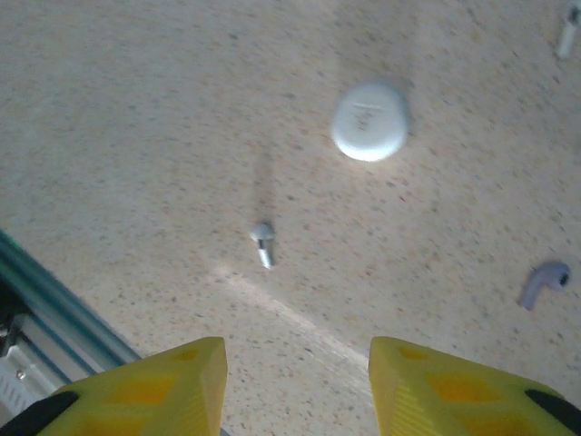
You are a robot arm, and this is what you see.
Does the white earbud at pixel [263, 243] lie to the left of the gripper? -> yes
Give the sideways direction in the photo in which the white case at pixel [369, 120] must be moved to align with the gripper. -> left
Is the lavender earbud at pixel [543, 282] within reach for the gripper fingertips if they can only go 0.1 m in a straight line? -> no
Direction in the image for moving the white case at pixel [369, 120] to the lavender earbud at pixel [543, 282]? Answer up or down. -> down
